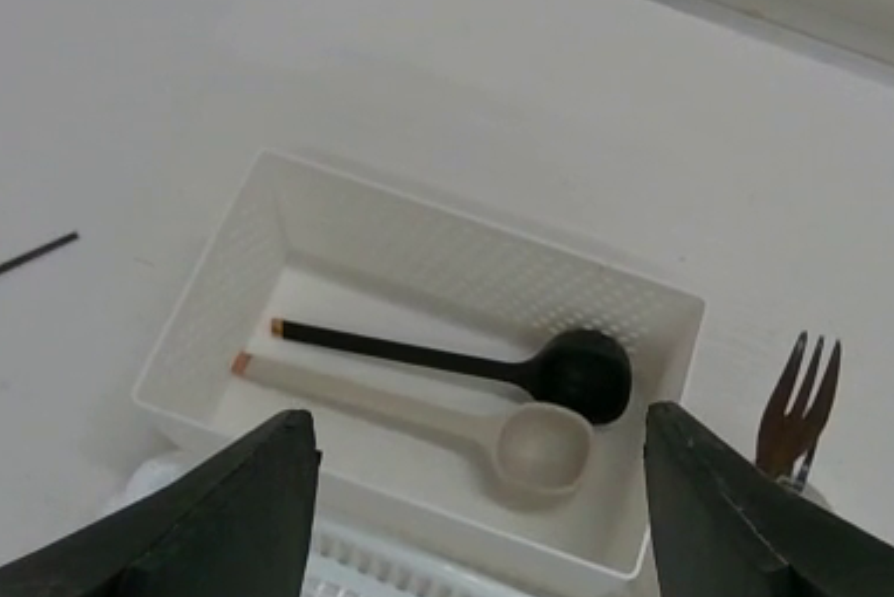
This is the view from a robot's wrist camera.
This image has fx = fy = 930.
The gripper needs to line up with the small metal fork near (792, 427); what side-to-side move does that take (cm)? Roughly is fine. 11 cm to the right
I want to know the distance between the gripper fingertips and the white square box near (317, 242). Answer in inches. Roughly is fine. about 13 in
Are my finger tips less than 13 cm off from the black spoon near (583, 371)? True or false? false
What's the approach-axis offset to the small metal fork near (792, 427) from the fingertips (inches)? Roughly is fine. about 4 in
